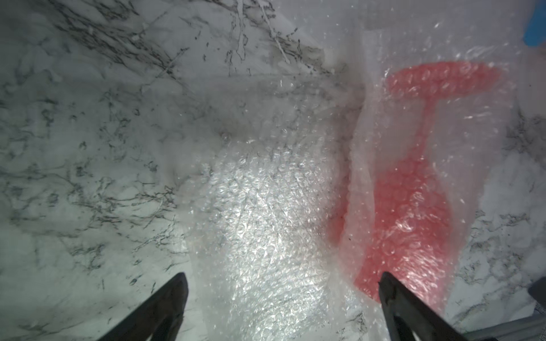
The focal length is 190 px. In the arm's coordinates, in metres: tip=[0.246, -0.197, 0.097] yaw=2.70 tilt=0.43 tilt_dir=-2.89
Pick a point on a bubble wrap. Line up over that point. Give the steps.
Bubble wrap: pixel (260, 198)
Where the gripper would land: (247, 213)
Error right in the image: about 0.012 m
Error up in the image: about 0.012 m
Image right, in the arm's axes = (cos(yaw), sin(yaw)) = (cos(2.70), sin(2.70)) = (-0.904, 0.427)
Image up, in the arm's axes = (-sin(yaw), cos(yaw)) = (-0.427, -0.904)
Move = error right * image right + error up * image up = 0.012 * (-0.904, 0.427) + 0.012 * (-0.427, -0.904) = (-0.016, -0.006) m
Target = tip + move = (0.246, -0.197) + (-0.016, -0.006) = (0.230, -0.203) m
Distance to move = sqrt((-0.016)^2 + (-0.006)^2) = 0.017 m
Lined up before moving (within 0.02 m)? 0.017 < 0.02, so yes
